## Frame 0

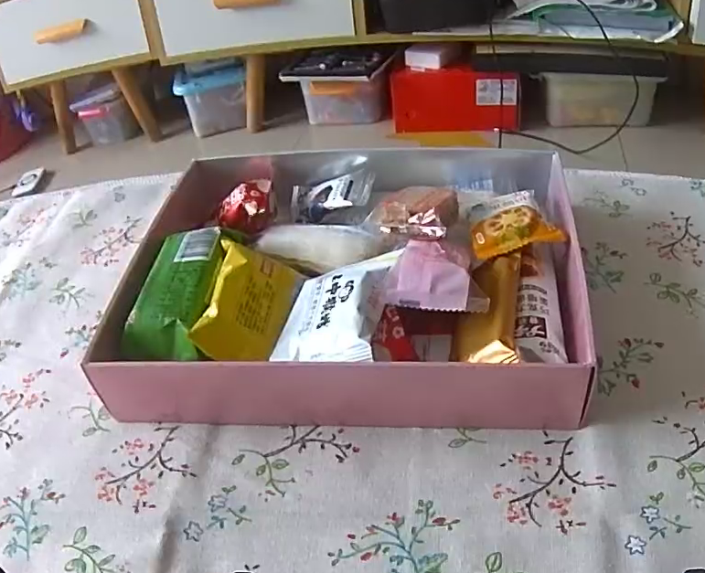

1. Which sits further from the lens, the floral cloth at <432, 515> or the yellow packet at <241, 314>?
The yellow packet
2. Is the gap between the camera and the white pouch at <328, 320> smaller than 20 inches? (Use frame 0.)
Yes
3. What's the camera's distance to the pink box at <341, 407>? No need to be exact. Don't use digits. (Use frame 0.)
Thirteen inches
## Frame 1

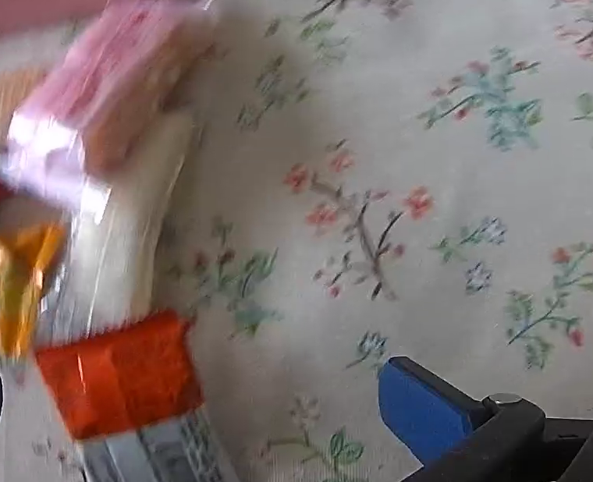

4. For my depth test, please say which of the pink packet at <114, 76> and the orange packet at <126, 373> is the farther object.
The pink packet
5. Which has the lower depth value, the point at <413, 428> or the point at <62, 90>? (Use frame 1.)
The point at <413, 428>
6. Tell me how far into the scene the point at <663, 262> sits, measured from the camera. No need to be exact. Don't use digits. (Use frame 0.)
Sixteen inches
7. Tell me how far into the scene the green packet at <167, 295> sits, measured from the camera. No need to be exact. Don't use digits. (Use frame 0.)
Fourteen inches
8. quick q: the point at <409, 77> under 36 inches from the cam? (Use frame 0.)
No
